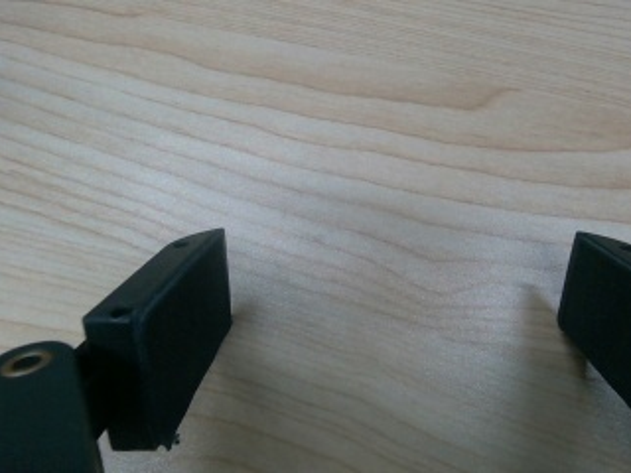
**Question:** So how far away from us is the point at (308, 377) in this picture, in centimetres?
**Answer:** I'd estimate 9.6 centimetres.

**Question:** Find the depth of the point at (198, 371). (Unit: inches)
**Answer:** Roughly 3.0 inches.

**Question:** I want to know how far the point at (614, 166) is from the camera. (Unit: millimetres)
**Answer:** Approximately 115 millimetres.

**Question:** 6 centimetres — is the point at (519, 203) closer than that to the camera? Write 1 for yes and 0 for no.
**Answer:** 0

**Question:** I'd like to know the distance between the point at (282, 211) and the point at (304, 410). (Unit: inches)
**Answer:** Roughly 2.0 inches.

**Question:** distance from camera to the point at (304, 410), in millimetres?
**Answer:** I'd estimate 93 millimetres.

